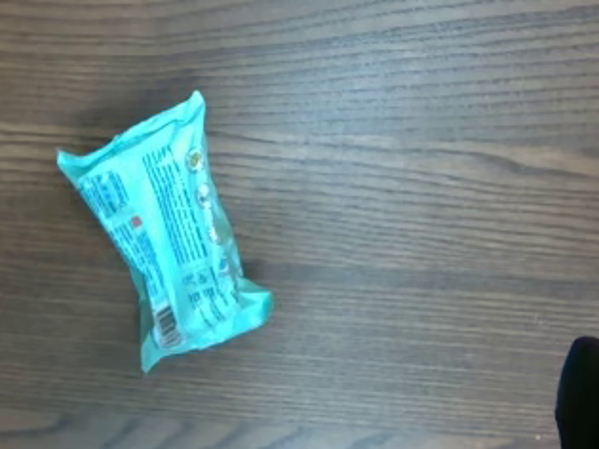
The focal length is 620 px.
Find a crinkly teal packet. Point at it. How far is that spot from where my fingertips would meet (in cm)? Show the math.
Where the fingertips would meet: pixel (217, 373), depth ≈ 9.5 cm
Crinkly teal packet: pixel (141, 181), depth ≈ 31.7 cm
Forward = object depth - fingertip depth = 31.7 - 9.5 = 22.2 cm
Right of the fingertips ≈ -4.1 cm
Down from the fingertips ≈ -2.0 cm
Distance = √(forward² + right² + down²) = √(22.2² + (-4.1)² + (-2.0)²) = 22.7 cm
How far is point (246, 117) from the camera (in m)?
0.344
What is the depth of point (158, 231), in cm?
31.7
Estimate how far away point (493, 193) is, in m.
0.342
